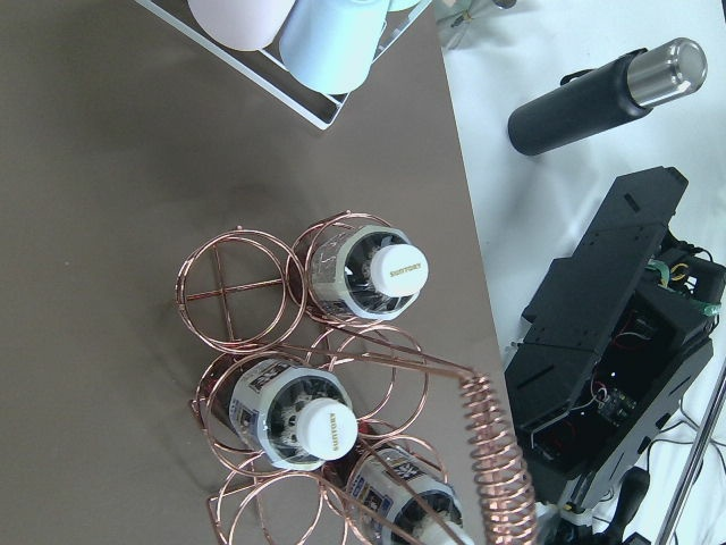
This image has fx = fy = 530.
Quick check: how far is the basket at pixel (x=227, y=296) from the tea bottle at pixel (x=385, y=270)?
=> Around 17.7 cm
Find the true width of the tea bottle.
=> Around 6.9 cm
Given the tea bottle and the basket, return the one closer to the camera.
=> The tea bottle
